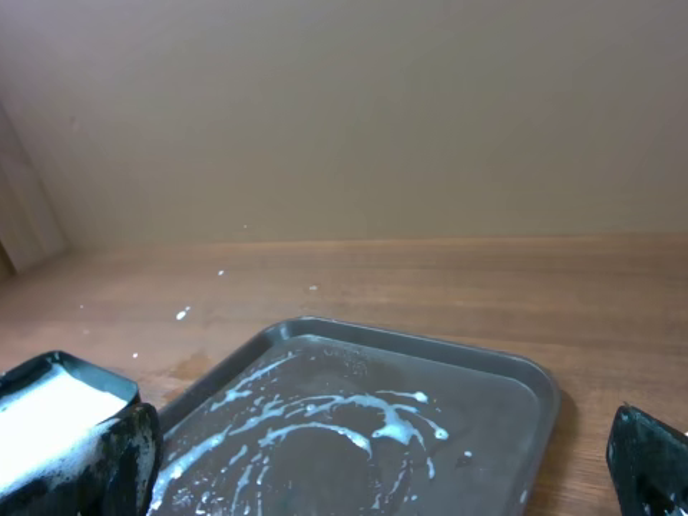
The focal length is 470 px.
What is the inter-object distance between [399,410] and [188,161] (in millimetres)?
580

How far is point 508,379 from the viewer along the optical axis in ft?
1.18

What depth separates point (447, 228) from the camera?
634mm

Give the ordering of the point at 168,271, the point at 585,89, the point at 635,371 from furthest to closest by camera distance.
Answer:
the point at 168,271 > the point at 585,89 > the point at 635,371

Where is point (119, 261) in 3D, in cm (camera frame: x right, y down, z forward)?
(-39.2, 0.6, 85.5)

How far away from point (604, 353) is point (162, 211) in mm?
746

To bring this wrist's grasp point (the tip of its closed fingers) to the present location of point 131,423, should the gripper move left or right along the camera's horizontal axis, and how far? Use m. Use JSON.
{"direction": "left", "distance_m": 0.047}

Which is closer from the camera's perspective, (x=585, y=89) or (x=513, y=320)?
(x=513, y=320)

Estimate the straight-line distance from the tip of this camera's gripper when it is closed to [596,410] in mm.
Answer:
284

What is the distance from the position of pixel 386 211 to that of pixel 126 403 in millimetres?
398

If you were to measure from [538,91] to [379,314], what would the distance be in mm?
307

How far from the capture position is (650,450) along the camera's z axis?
0.249 ft

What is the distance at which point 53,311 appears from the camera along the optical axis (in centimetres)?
71.2

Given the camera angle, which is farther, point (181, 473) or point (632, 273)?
point (632, 273)

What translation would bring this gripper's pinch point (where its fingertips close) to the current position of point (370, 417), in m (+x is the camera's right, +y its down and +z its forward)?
(0.013, 0.088, 0.263)

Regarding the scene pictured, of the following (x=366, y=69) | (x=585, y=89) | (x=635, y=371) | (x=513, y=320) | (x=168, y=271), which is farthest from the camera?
(x=168, y=271)

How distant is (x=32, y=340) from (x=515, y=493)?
2.039 feet

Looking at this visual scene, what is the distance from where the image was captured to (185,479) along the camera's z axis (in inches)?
13.67

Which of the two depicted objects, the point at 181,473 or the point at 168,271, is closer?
the point at 181,473

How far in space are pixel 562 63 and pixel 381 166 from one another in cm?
25.4

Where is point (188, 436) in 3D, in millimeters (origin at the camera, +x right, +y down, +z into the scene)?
(-125, 145, 390)

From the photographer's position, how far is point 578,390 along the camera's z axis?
1.087 feet

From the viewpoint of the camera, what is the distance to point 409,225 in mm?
657

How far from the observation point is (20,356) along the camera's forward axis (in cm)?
60.2

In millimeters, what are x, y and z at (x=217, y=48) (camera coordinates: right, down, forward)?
(-173, -290, 655)

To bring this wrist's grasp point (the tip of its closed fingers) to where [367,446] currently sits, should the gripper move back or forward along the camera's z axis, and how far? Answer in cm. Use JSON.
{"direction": "forward", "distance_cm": 23.9}

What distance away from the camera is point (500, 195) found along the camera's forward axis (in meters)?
0.58
